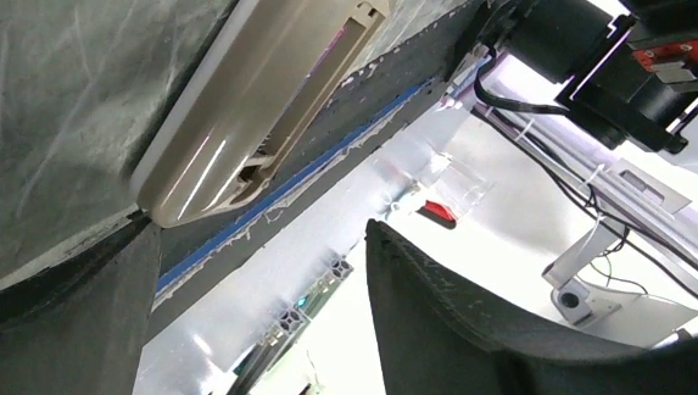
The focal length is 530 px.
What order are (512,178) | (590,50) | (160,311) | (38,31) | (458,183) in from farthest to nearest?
(512,178)
(458,183)
(590,50)
(160,311)
(38,31)

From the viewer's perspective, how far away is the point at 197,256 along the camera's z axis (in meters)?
0.221

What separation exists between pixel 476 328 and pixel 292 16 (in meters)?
0.074

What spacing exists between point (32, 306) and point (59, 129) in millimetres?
40

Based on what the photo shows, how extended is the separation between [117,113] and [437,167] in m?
0.758

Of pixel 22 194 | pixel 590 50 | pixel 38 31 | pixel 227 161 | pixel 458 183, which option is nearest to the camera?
pixel 38 31

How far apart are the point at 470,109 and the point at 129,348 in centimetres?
69.8

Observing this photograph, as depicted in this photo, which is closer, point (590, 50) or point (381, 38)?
point (381, 38)

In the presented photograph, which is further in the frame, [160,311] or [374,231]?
[160,311]

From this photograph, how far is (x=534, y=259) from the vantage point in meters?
1.094

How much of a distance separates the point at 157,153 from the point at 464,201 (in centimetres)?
80.7

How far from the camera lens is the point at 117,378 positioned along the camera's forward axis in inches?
4.30

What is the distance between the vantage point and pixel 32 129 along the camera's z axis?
0.094m

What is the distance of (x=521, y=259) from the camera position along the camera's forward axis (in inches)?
43.33

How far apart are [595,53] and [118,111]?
1.238 feet

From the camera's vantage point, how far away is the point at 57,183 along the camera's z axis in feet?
0.370

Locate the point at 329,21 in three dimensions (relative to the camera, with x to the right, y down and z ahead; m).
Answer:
(-0.005, -0.041, 0.122)

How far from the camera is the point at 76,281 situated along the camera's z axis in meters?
0.090

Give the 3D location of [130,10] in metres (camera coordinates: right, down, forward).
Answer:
(-0.042, -0.036, 0.094)

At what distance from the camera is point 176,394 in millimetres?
444

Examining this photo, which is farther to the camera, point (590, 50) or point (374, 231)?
point (590, 50)

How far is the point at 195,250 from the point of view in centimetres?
22.0

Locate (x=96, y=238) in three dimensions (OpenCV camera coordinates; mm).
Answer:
(-73, 12, 145)
